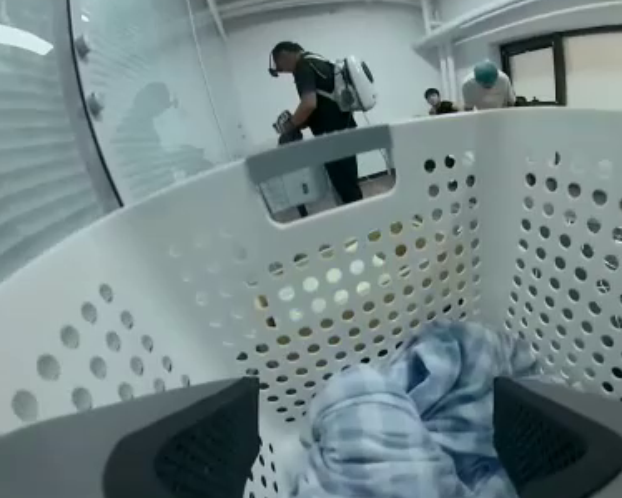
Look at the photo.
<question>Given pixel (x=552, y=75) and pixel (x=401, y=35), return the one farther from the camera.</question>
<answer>Pixel (x=401, y=35)</answer>
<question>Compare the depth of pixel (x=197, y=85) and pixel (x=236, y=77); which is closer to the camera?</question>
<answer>Pixel (x=197, y=85)</answer>
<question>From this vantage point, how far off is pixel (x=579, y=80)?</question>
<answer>1.69m</answer>
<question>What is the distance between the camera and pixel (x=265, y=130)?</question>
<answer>3.87m</answer>
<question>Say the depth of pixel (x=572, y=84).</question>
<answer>1.79m</answer>
